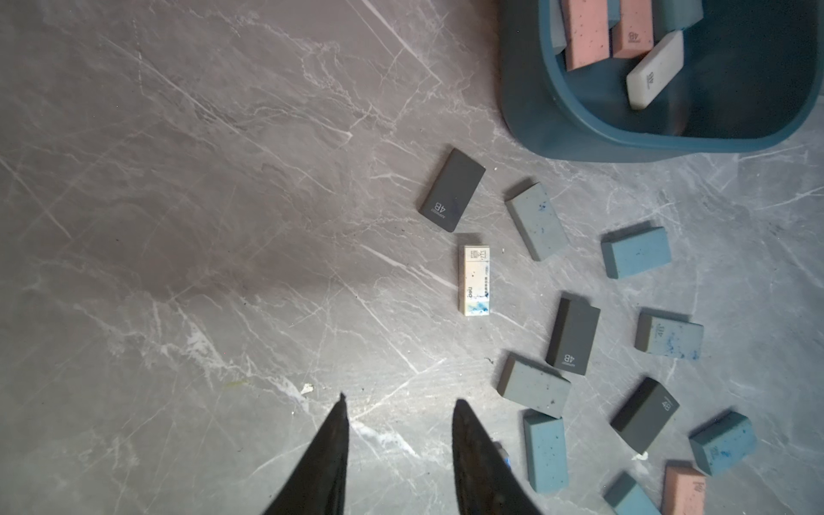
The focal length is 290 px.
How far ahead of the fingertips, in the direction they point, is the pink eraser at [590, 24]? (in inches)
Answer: 6.5 inches
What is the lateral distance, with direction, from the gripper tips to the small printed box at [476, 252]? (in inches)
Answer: right: 1.8 inches
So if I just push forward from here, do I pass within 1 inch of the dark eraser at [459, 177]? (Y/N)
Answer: N
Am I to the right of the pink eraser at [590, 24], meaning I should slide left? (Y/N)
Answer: N
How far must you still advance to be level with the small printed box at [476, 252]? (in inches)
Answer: 4.0 inches
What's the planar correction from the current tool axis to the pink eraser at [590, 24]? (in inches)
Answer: right: 4.8 inches, up: 5.0 inches
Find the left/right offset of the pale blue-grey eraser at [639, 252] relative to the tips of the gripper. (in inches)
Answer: right: 6.5 inches
